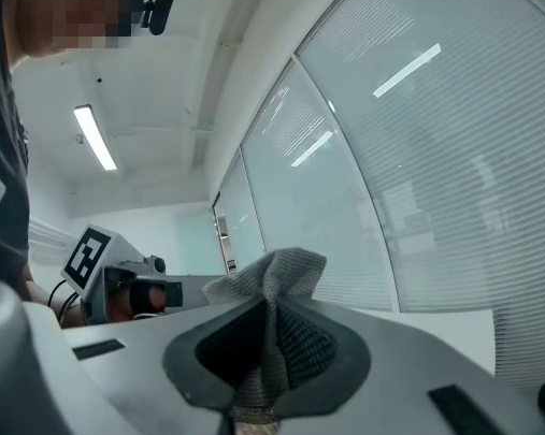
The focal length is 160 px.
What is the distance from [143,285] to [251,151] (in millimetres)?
1604

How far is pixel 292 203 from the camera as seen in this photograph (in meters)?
1.106

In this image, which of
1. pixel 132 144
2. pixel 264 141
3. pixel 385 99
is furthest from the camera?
pixel 132 144

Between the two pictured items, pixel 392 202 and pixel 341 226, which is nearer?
pixel 392 202

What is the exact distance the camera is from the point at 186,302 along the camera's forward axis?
0.110 m

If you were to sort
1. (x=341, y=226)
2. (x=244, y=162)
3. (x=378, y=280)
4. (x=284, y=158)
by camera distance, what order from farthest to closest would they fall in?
(x=244, y=162) > (x=284, y=158) > (x=341, y=226) > (x=378, y=280)

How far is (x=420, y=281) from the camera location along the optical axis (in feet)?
1.600

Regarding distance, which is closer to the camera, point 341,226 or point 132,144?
point 341,226

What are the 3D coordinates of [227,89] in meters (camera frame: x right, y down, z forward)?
(-0.624, -1.740, 1.821)

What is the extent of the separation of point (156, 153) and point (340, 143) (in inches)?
130.03

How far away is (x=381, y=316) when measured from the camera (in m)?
0.580

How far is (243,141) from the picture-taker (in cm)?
164.6

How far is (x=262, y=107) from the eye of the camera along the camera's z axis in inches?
48.91

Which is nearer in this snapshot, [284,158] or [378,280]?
[378,280]

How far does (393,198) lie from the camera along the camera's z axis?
1.830 ft

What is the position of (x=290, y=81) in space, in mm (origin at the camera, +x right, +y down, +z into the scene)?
(124, -941, 912)

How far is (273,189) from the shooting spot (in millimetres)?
1291

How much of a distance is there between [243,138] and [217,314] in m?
1.795

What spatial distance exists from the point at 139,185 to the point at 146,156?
63.4 centimetres

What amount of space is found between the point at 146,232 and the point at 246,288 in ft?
11.257

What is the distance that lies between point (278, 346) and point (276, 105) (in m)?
1.369

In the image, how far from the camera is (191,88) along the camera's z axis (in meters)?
1.699

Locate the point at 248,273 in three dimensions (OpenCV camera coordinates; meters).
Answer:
(-0.017, 0.040, 0.113)
